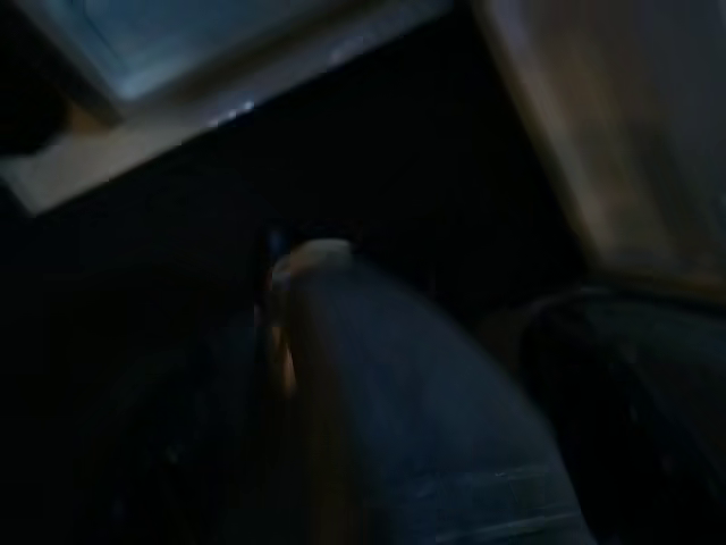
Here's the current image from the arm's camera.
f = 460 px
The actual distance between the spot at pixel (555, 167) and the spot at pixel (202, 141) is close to 0.447 meters.
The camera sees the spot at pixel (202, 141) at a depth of 0.547 meters.
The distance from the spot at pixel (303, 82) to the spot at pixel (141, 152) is 0.209 meters.
